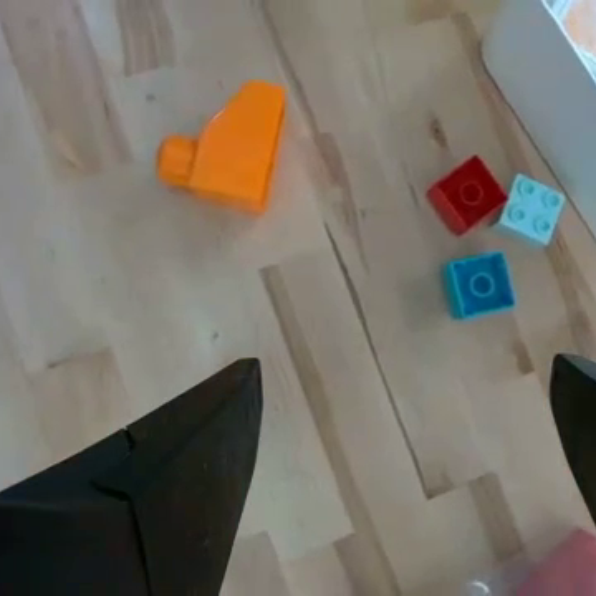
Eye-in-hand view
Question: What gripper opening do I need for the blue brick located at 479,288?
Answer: around 1.4 in

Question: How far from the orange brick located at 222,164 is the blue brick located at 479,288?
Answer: around 6.0 in

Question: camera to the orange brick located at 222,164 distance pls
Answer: around 10.8 in

